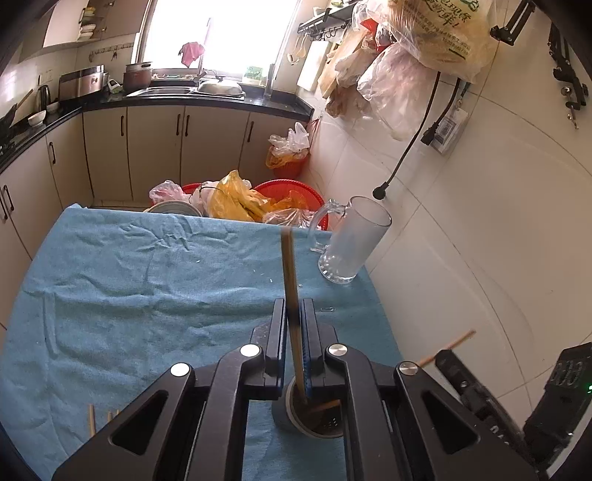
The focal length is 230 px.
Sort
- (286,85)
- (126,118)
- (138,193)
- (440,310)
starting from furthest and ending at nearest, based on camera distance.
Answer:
(286,85) > (138,193) > (126,118) > (440,310)

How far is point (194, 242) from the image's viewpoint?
1.263 ft

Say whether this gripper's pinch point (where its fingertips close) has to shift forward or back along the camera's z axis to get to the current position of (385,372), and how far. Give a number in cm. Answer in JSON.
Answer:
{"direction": "back", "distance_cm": 6.3}

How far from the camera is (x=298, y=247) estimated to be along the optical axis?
1.504 ft

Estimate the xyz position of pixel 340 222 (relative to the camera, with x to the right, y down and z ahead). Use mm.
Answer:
(77, -41, 373)

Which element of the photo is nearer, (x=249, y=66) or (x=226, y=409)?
(x=226, y=409)

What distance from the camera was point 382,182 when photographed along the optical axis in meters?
0.593

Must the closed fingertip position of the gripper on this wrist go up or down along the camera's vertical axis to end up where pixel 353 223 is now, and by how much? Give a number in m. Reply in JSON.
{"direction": "up", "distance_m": 0.071}

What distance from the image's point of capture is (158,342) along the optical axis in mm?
245

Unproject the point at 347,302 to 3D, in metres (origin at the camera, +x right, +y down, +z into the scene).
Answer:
(0.096, 0.100, 0.394)

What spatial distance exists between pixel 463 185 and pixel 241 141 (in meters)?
1.149

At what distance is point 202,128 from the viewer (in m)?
1.069

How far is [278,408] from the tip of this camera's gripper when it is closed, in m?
0.169

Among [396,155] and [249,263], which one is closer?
[249,263]

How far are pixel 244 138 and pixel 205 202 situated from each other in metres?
0.647

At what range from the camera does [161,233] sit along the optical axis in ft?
1.221

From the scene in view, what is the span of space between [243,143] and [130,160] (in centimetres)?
73.3

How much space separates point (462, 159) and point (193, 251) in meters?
0.548

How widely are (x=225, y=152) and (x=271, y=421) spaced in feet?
4.269

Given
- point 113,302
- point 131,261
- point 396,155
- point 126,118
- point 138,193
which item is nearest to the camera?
point 113,302

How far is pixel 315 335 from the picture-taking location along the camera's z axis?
8.9 cm

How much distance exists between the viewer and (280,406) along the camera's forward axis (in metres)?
0.205

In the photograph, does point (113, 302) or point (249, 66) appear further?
point (249, 66)

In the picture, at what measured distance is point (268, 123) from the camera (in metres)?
1.126

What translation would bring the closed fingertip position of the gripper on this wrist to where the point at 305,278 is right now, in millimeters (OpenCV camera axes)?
(21, 22, 277)

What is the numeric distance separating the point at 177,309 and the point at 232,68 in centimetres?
173.2

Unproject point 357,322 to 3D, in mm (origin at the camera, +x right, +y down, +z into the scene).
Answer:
(110, 131, 369)
